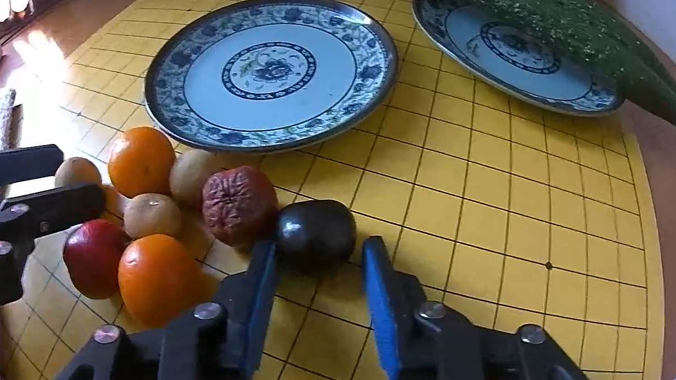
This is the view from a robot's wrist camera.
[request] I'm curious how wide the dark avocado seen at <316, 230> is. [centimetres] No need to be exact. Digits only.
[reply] 3
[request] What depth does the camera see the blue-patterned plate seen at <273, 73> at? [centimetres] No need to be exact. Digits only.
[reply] 19
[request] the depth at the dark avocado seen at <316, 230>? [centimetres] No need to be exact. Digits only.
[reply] 11
